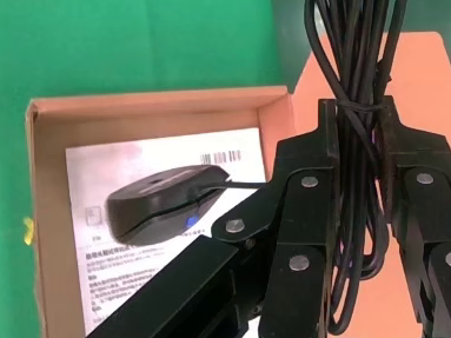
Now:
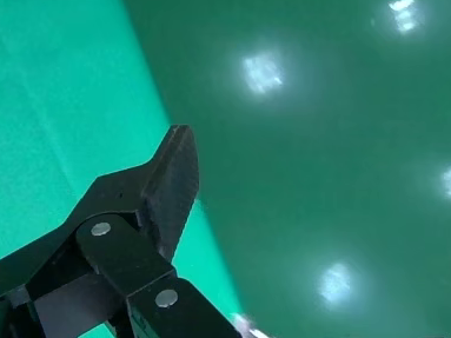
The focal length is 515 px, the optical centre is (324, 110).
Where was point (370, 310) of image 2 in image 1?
out of view
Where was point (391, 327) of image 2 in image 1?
out of view
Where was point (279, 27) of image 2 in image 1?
out of view
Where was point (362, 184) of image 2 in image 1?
out of view
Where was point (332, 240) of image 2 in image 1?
out of view
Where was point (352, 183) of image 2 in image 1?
out of view
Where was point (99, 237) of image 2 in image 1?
on the gripper
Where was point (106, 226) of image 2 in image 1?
on the gripper
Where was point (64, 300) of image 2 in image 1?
on the gripper
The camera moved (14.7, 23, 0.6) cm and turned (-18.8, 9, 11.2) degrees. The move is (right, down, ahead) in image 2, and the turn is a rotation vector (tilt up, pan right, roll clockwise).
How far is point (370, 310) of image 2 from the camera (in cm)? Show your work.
In image 1: out of view, so can't triangulate
Depth ≈ 65.6 cm
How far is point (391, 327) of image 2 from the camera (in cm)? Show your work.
In image 1: out of view, so can't triangulate
Depth ≈ 68.0 cm
